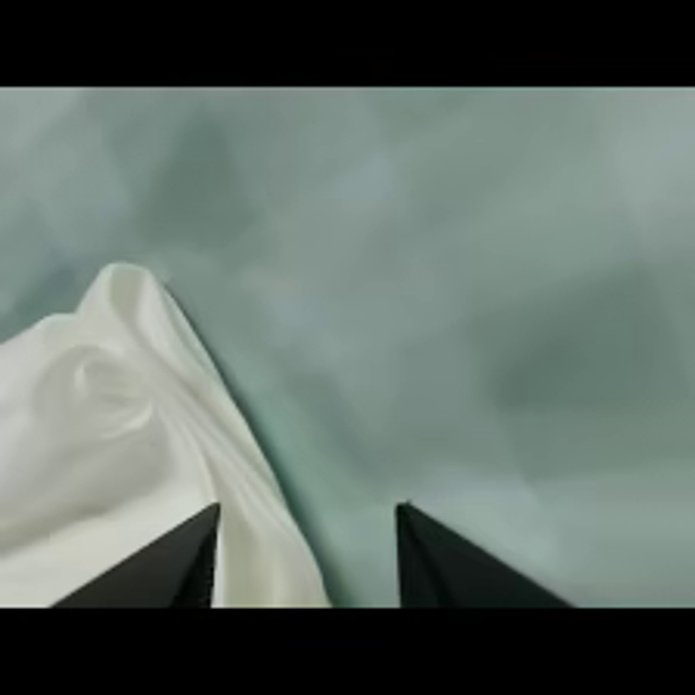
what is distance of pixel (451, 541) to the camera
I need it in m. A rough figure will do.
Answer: Measured from the camera, pixel (451, 541) is 0.17m away.
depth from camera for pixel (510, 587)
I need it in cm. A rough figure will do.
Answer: The distance between the lens and pixel (510, 587) is 14cm.
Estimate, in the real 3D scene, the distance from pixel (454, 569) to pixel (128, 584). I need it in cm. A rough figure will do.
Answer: distance from pixel (454, 569) to pixel (128, 584) is roughly 7cm
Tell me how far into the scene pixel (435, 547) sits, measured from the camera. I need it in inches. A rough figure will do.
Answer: Looking through the camera, pixel (435, 547) is about 6in away.
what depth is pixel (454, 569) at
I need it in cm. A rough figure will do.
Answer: Looking through the camera, pixel (454, 569) is about 15cm away.
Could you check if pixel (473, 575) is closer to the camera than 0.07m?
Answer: no
